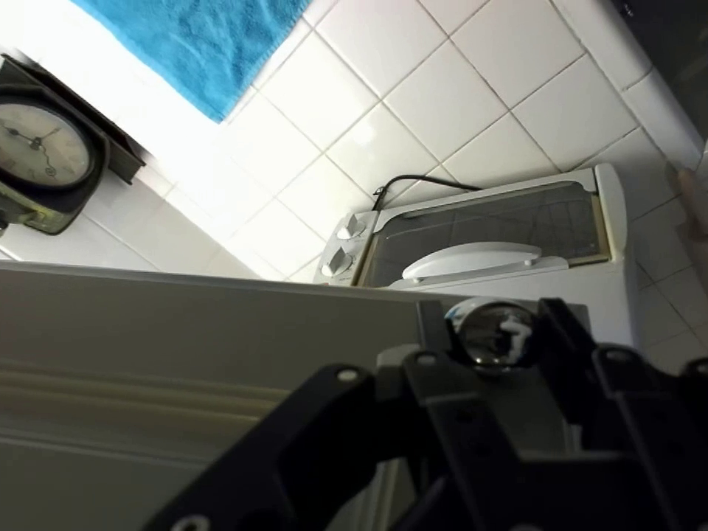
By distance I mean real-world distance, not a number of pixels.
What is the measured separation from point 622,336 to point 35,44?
80.7 centimetres

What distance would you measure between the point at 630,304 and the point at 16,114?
0.763 metres

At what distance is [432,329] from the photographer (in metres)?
0.145

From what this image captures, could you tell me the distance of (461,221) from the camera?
2.206 ft

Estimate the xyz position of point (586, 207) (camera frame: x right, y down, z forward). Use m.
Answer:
(0.258, -0.064, 0.583)

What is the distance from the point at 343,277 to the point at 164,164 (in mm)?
361

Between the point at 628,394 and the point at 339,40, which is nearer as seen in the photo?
the point at 628,394

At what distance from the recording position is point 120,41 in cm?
70.5

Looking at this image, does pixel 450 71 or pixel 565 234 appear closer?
pixel 565 234

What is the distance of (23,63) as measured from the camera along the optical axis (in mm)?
769

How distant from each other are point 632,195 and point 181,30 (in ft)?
1.958

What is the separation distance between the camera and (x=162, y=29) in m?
0.680

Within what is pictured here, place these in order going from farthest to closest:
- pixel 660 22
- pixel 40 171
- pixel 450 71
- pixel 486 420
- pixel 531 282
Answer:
pixel 660 22 → pixel 40 171 → pixel 450 71 → pixel 531 282 → pixel 486 420

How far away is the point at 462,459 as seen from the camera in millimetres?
86

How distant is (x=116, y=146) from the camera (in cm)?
80.0

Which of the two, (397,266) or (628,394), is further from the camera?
(397,266)

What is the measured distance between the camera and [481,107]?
64.7 centimetres

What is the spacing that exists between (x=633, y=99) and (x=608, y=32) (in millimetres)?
83

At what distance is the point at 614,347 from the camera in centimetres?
12.6

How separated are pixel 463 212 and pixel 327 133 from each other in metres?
0.209

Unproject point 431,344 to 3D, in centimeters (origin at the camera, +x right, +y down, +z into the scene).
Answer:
(2.0, 2.0, 13.8)

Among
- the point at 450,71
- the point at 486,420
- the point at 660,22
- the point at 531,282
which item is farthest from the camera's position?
the point at 660,22

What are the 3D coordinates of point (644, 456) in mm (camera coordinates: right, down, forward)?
(47, 31, 84)
